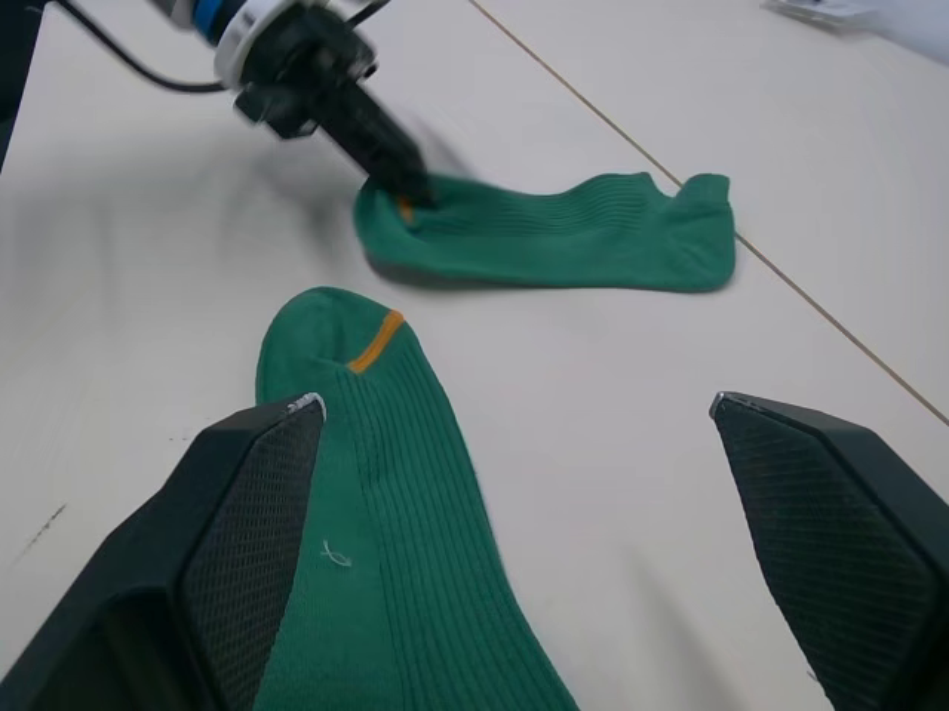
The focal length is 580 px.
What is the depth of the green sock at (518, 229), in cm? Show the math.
Actual size ~ 21.1 cm
Edges: (356, 226), (732, 234)
Apparent size = sqrt((732 - 356)**2 + (234 - 226)**2) = 376 px
Depth = focal length * actual size / apparent size = 580 * 21.1 / 376 = 32.5 cm
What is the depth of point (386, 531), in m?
0.192
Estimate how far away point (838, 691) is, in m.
0.070
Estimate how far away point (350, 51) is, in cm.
27.6
